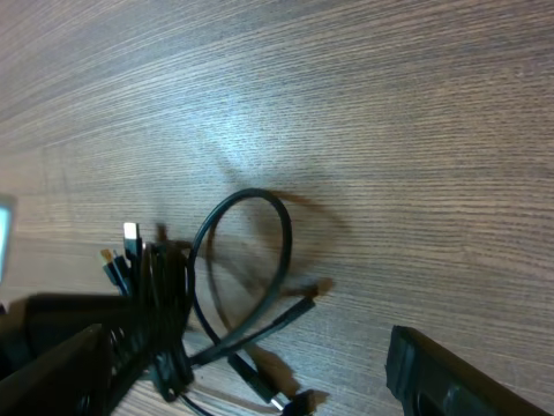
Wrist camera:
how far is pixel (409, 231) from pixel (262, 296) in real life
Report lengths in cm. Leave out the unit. 11
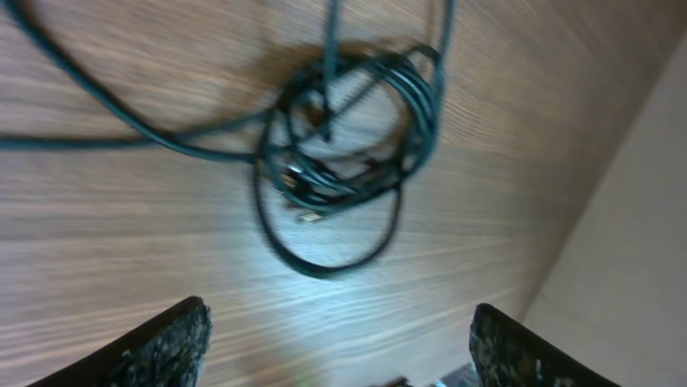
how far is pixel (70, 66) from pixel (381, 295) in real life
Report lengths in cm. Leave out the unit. 31
